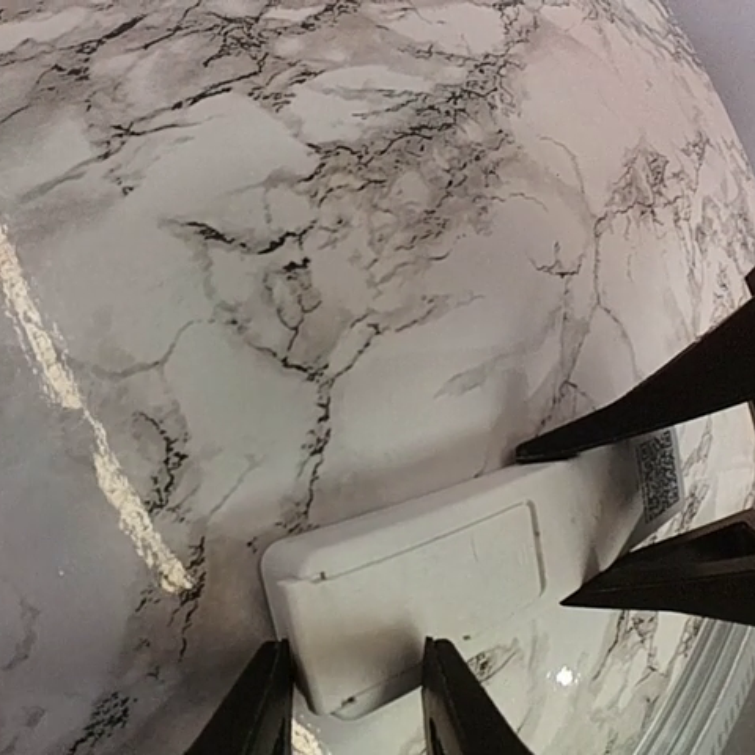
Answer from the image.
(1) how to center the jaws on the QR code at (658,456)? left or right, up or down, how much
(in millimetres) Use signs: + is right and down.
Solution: 98, -4
